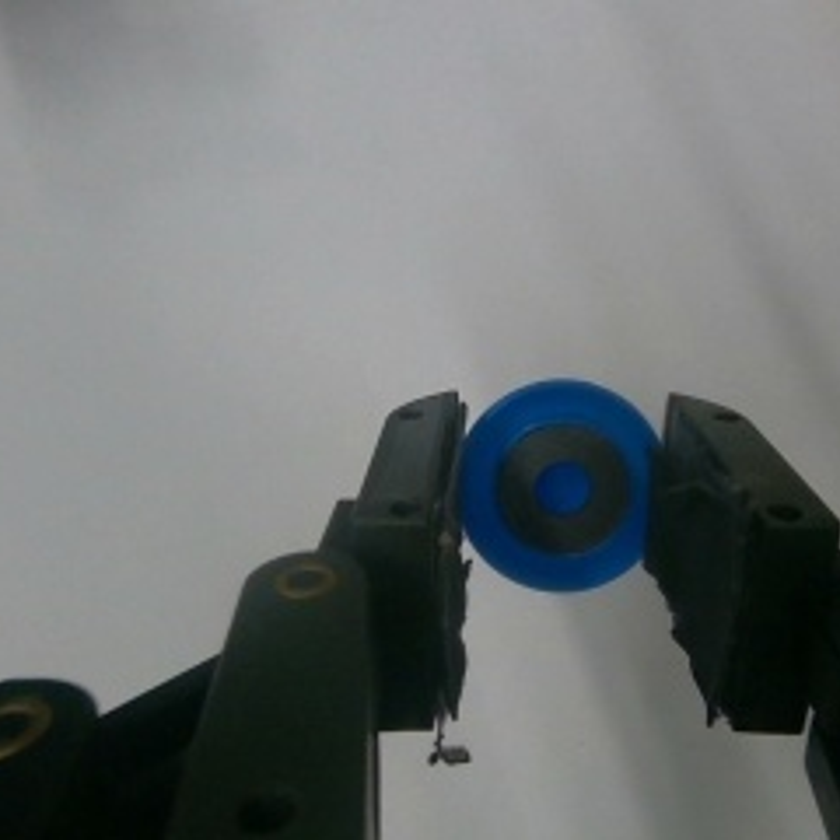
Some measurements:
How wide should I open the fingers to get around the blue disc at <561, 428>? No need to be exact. 0.02 meters
